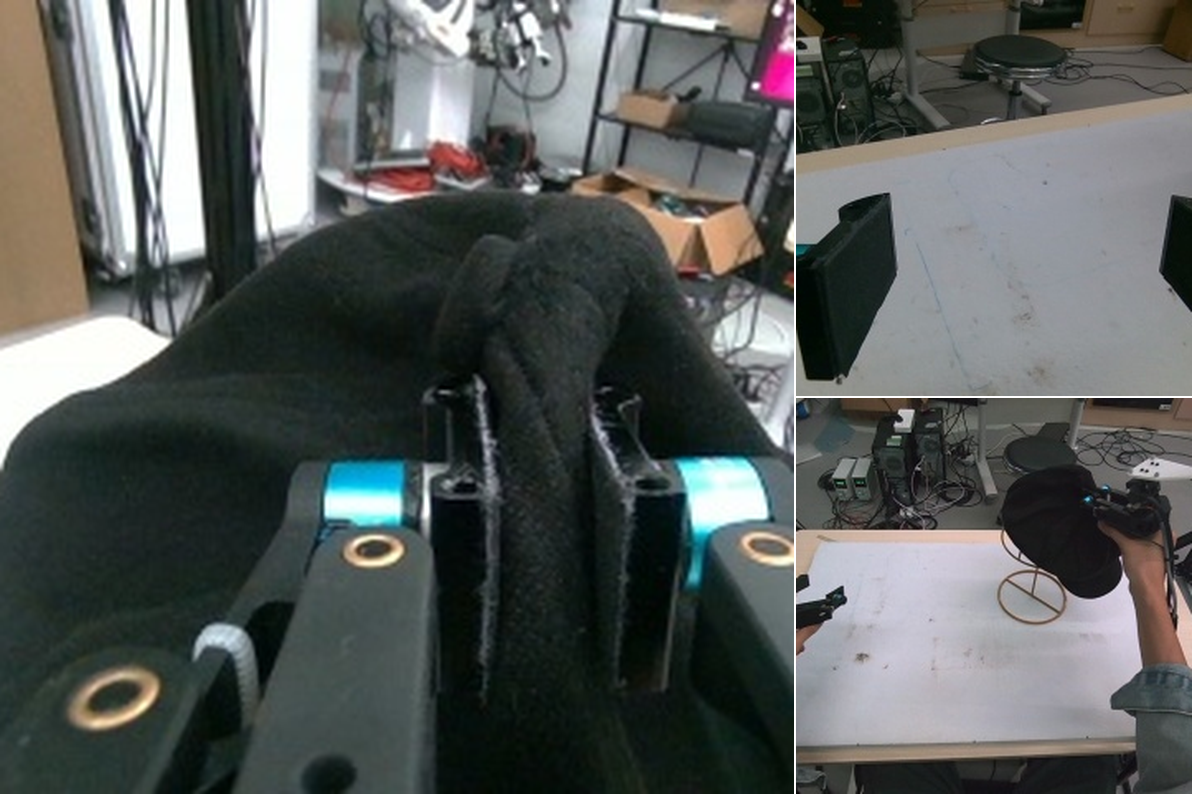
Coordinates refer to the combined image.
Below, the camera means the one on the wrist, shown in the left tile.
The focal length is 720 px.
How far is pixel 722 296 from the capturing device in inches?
68.65

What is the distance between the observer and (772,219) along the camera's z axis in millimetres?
2555

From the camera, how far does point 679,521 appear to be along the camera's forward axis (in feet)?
0.26

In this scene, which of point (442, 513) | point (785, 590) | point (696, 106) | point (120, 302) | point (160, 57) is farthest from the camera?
point (696, 106)

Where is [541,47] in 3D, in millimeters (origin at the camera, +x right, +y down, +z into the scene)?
(608, -1467, 2972)

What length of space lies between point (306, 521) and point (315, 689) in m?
0.03

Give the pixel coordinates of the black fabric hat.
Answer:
(246, 412)

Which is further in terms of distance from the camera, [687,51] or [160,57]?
[687,51]

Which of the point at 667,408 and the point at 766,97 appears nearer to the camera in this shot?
the point at 667,408

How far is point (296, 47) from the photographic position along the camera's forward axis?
7.664 feet

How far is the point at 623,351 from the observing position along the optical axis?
0.400 feet

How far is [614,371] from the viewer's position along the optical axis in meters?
0.12

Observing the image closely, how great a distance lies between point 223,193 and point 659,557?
1393 mm

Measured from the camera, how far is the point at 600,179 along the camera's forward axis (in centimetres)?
270.5

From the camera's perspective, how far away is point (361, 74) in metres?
2.77

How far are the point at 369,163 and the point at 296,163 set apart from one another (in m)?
0.42

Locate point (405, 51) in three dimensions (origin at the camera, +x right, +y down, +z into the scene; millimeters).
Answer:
(37, -1346, 2794)

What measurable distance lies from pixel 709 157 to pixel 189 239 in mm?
2101
